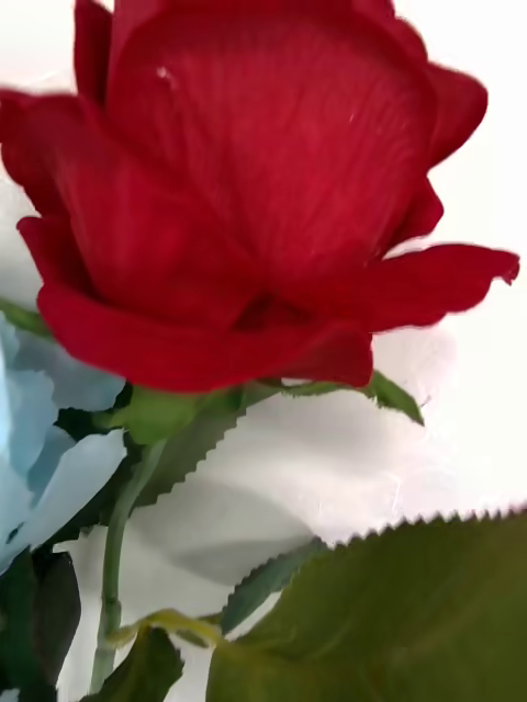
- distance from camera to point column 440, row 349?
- 122 millimetres
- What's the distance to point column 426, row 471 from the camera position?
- 127 millimetres
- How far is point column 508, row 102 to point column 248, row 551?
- 145 millimetres
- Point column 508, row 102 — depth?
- 115 millimetres
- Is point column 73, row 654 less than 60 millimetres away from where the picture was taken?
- no
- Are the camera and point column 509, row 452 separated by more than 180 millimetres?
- no
